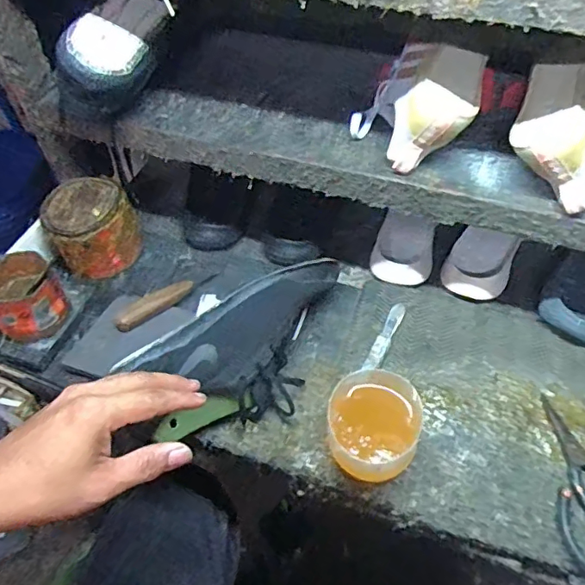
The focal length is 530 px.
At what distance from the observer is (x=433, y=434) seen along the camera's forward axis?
55.1 centimetres

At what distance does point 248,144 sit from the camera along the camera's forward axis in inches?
22.41

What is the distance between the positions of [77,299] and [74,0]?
13.75 inches

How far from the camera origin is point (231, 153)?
22.60 inches

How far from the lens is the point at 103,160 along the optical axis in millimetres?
760

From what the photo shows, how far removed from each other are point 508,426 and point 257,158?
0.388 metres

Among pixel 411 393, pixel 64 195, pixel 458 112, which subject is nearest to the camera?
pixel 458 112

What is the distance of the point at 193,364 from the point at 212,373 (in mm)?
22

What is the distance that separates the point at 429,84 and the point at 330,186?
5.67 inches

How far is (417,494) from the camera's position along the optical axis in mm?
525

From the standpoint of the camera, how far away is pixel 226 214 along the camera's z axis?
2.412 ft

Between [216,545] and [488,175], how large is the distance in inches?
20.78

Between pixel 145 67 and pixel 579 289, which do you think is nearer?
pixel 145 67

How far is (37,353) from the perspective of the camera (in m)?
0.647

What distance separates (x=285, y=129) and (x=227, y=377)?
0.275 m

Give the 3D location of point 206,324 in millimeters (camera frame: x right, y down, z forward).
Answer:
(-91, 34, 562)

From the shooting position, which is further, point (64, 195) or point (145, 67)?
point (64, 195)

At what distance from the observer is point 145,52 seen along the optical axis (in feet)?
1.795

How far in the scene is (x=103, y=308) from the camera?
692 mm

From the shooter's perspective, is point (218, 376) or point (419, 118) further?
point (218, 376)

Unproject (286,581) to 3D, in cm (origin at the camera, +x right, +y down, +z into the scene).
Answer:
(-1.1, 55.3, 102.3)

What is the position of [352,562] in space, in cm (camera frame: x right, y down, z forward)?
(11.6, 51.5, 102.1)

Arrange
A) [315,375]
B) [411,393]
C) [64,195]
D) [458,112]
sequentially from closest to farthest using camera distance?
[458,112] → [411,393] → [315,375] → [64,195]
